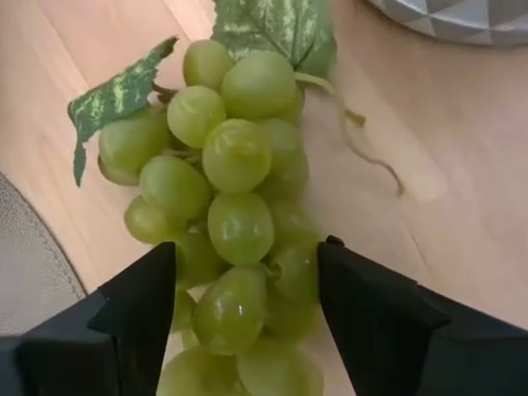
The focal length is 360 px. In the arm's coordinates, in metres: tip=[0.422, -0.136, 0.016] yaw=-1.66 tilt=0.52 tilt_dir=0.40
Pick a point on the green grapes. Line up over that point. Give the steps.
Green grapes: pixel (234, 209)
Where the gripper would land: (251, 256)
Gap right in the picture ≈ -0.001 m
Gap up in the picture ≈ 0.014 m
Picture right, in the arm's axes = (cos(yaw), sin(yaw)) = (cos(-1.66), sin(-1.66)) = (-0.089, -0.996)
Picture up, in the arm's axes = (-sin(yaw), cos(yaw)) = (0.996, -0.089)
Move = gap right × picture right + gap up × picture up = -0.001 × (-0.089, -0.996) + 0.014 × (0.996, -0.089) = (0.014, 0.000) m
Goal = tip + move = (0.422, -0.136) + (0.014, 0.000) = (0.436, -0.136) m
Distance to move = √(0.014² + 0.000²) = 0.014 m
Lined up to begin with (within 0.02 m)? 0.014 < 0.02, so yes
